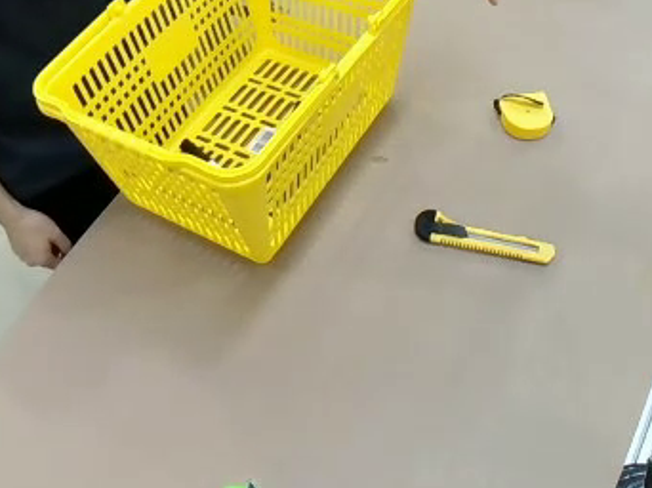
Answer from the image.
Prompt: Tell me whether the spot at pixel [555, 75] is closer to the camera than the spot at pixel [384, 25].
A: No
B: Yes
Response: A: No

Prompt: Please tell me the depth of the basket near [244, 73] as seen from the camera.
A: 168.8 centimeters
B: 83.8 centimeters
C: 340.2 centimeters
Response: B: 83.8 centimeters

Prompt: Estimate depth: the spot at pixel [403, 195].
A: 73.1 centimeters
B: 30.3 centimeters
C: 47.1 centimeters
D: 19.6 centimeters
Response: A: 73.1 centimeters

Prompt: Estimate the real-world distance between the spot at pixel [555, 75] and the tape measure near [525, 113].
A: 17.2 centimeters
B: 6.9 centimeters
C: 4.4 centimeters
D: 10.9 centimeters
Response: D: 10.9 centimeters

